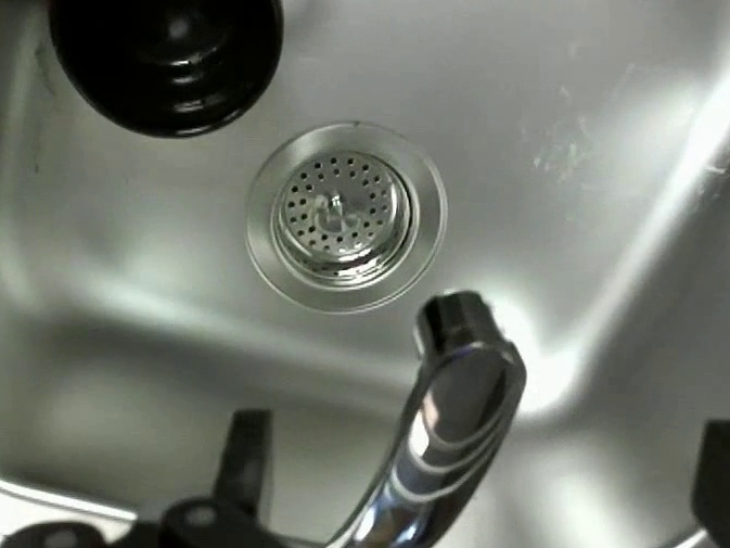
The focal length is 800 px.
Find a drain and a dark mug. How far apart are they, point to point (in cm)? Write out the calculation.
Drain: at (344, 214), depth: about 48.4 cm
Dark mug: at (166, 40), depth: about 32.0 cm
Difference in the image plane: about 8.6 cm
Depth difference = 48.4 - 32.0 = 16.4 cm
Total distance = sqrt(difference in the image plane^2 + depth difference^2) = sqrt(8.6^2 + 16.4^2) = 18.5 cm
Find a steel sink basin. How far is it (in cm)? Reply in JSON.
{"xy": [696, 141], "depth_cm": 47.4}
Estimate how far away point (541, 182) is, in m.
0.483
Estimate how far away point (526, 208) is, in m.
0.492
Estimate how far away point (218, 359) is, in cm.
49.8
